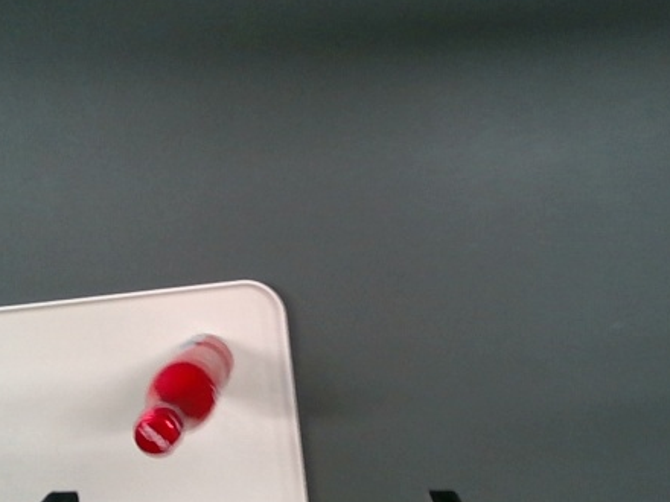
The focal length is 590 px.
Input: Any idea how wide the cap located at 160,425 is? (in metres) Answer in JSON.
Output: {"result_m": 0.028}
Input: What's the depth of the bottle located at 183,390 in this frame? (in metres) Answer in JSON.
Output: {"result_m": 0.398}
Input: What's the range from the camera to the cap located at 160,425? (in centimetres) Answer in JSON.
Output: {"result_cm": 35.0}
